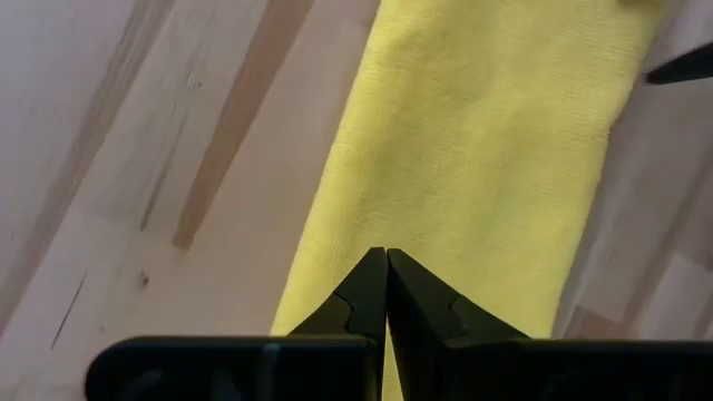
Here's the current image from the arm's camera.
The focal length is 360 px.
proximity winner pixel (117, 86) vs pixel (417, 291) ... pixel (417, 291)
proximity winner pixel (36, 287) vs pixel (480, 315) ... pixel (480, 315)
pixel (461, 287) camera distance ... 0.149 m
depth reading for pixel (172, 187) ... 0.128 m
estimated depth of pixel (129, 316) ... 0.129 m
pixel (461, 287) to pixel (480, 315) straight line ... 0.088 m
